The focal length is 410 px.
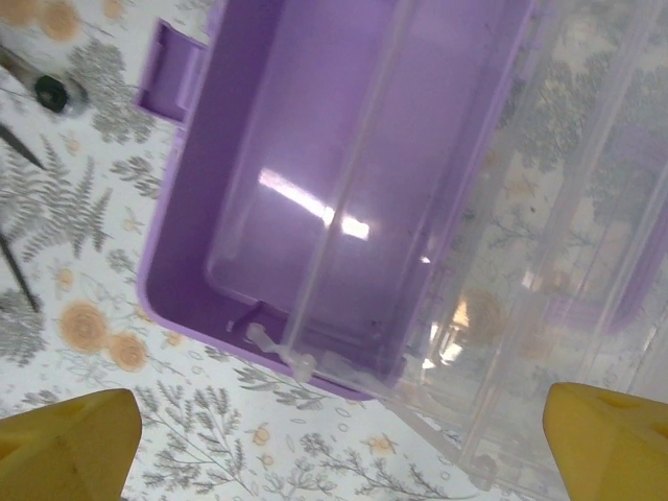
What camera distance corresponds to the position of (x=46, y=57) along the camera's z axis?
0.299 m

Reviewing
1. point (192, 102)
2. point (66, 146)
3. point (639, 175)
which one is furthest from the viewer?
point (66, 146)

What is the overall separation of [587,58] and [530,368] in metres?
0.204

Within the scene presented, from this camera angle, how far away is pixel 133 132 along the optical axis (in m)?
0.296

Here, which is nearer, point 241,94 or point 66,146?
point 241,94

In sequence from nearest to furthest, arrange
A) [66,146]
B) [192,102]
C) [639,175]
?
[192,102], [639,175], [66,146]

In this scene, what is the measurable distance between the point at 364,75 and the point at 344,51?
0.021m

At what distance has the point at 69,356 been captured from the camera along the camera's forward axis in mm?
318

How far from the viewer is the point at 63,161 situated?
12.00 inches

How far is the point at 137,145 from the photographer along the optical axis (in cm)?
29.6

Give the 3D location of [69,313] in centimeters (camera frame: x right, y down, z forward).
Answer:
(-20.9, 4.9, 31.5)

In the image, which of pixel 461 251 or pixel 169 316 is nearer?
pixel 169 316

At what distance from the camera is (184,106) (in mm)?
219

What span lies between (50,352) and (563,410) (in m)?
0.364

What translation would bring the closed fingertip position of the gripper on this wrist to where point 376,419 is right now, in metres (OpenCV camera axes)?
(0.027, 0.085, 0.197)

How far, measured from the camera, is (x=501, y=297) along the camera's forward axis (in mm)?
273

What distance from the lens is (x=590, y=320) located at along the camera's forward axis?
26.7cm

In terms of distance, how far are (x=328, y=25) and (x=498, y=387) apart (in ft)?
0.887

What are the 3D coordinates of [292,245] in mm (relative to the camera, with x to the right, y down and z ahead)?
(-31, -3, 285)

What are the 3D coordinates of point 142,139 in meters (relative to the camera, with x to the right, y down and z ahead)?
(-0.142, -0.081, 0.295)

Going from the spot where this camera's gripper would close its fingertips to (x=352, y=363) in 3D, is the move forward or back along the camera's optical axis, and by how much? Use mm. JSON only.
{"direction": "forward", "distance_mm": 118}

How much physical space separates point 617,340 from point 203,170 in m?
0.289

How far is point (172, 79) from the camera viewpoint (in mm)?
221

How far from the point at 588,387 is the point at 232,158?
24.9 centimetres

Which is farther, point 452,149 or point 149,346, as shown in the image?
point 149,346

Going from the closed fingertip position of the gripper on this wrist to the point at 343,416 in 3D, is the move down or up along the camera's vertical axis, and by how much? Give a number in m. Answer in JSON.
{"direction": "down", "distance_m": 0.085}

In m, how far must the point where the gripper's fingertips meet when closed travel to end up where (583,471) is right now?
0.051
